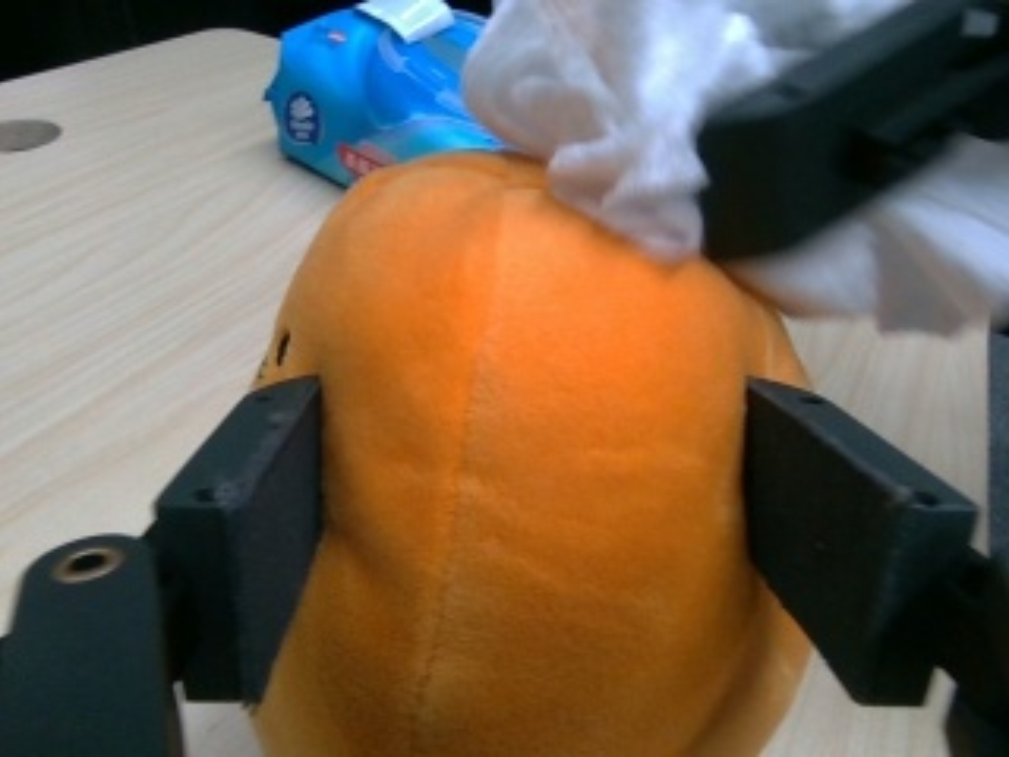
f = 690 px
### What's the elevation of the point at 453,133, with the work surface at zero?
5.4 centimeters

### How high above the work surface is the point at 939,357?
0.0 centimeters

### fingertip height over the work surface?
9.6 centimeters

